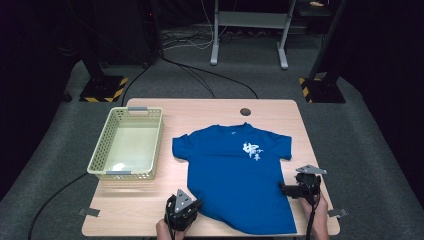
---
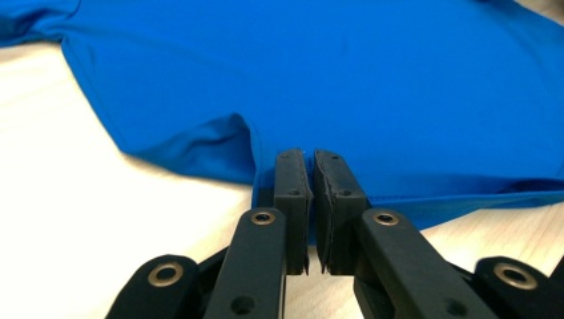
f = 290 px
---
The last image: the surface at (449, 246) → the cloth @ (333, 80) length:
11.6 cm
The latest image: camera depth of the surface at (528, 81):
20.5 cm
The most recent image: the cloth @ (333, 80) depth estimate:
18.6 cm
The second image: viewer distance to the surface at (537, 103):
19.3 cm
